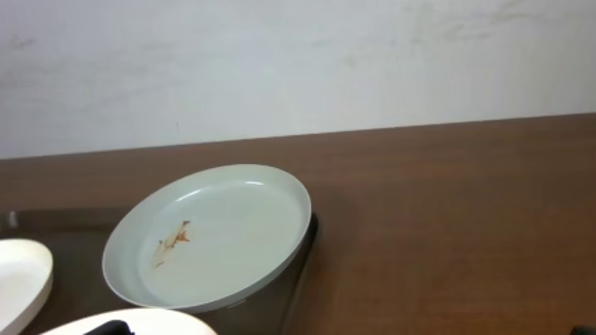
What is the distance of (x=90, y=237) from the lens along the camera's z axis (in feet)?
1.62

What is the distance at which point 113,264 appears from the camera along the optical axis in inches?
16.02

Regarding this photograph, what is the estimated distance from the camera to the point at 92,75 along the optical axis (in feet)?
2.21

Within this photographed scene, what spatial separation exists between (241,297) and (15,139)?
23.05 inches

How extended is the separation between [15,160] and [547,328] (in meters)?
0.79

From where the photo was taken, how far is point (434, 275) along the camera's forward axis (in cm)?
34.2

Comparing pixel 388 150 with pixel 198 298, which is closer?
pixel 198 298

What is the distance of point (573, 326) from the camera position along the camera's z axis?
27.3cm

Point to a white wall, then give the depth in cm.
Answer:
(322, 18), 56.8 cm

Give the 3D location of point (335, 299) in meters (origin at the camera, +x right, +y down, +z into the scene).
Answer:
(0.030, 0.102, 0.341)

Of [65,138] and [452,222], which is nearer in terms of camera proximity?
[452,222]

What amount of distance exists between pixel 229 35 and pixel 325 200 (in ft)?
0.89

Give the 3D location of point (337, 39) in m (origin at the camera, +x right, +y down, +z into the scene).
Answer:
(0.053, -0.164, 0.576)

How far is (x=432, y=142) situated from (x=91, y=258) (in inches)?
15.80

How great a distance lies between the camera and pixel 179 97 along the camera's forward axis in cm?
66.2

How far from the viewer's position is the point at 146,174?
0.62m

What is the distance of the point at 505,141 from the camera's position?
20.45 inches

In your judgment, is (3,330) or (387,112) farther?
(387,112)
